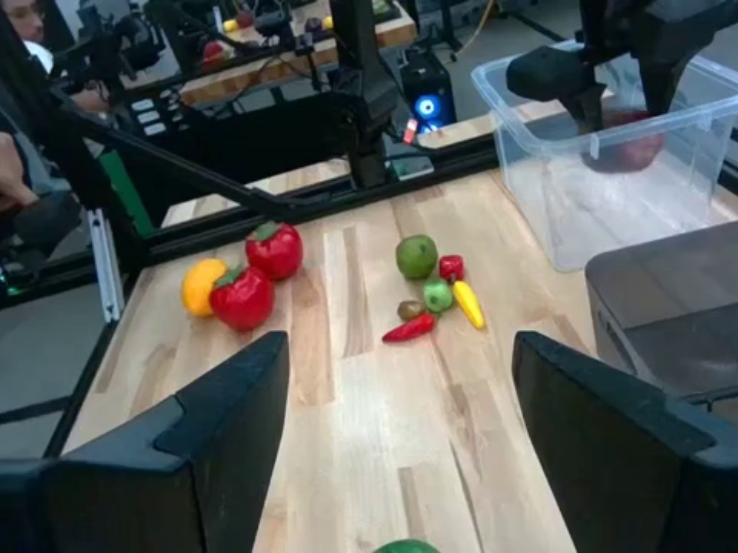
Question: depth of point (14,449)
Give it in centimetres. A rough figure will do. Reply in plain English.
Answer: That's 185 centimeters.

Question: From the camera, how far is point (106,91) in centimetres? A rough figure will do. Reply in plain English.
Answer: Approximately 176 centimeters.

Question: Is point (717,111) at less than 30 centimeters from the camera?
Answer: no

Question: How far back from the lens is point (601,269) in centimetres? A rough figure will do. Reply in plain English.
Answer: 38 centimeters or so.

